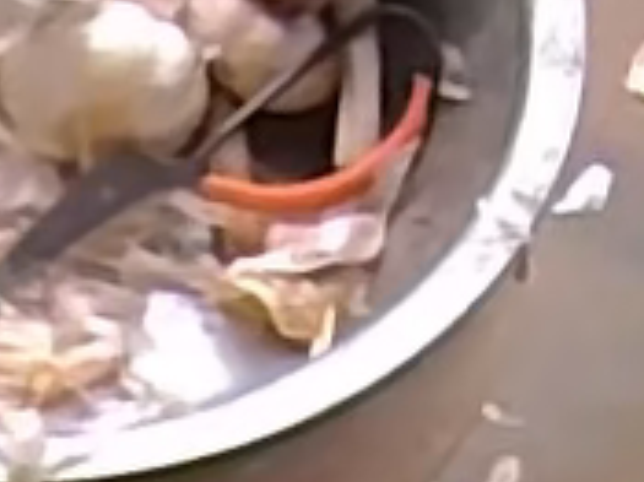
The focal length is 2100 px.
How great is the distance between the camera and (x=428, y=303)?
1.687ft

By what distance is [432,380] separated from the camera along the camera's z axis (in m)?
0.58

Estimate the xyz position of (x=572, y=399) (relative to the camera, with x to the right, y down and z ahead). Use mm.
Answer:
(111, 70, 941)

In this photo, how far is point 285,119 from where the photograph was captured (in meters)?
0.64

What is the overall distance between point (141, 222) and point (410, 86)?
3.56 inches

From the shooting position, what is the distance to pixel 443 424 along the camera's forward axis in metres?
0.59

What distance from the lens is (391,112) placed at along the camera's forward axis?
24.89 inches

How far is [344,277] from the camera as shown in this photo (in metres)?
0.61

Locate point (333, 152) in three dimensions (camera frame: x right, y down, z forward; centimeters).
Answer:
(0.3, -2.7, 63.0)

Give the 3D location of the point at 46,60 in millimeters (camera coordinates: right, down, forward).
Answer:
(-80, -53, 607)

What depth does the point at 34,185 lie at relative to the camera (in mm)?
631

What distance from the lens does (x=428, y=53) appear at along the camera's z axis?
2.068ft

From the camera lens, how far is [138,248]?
0.62 m
